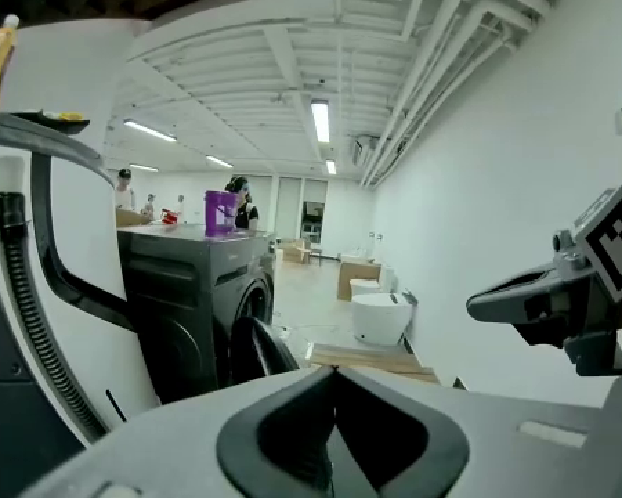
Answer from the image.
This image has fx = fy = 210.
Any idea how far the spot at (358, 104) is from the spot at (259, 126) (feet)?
about 6.3 feet

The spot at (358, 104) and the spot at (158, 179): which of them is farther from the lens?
the spot at (158, 179)

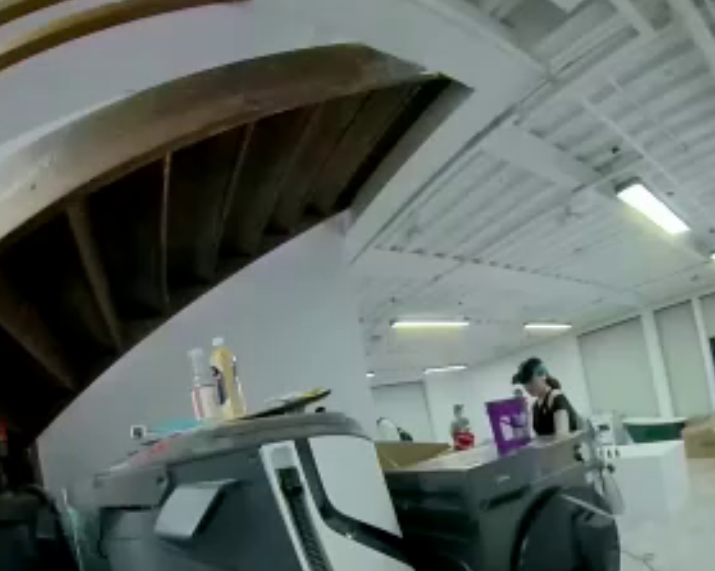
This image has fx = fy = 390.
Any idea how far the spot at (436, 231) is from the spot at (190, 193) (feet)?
about 7.2 feet

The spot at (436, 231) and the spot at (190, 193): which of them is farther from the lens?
the spot at (436, 231)

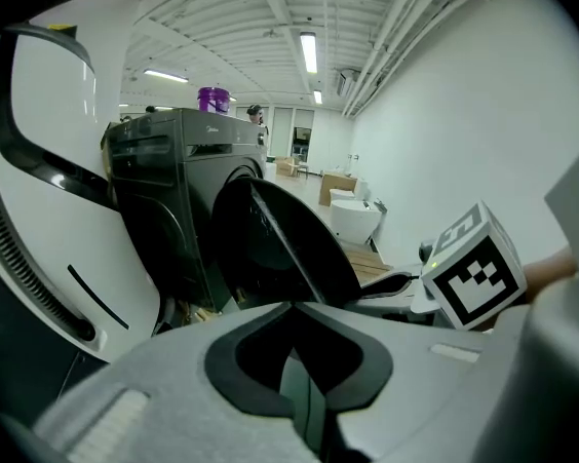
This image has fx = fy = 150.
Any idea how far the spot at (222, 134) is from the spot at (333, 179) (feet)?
about 8.9 feet

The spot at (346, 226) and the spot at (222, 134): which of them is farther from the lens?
the spot at (346, 226)

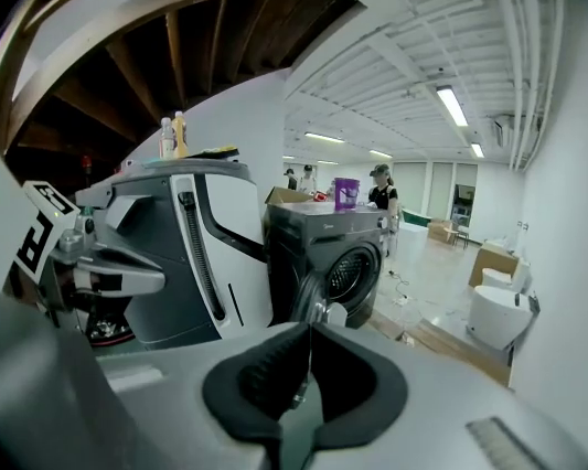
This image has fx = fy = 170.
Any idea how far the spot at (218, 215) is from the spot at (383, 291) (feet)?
about 6.8 feet

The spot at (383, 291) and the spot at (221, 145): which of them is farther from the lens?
the spot at (383, 291)

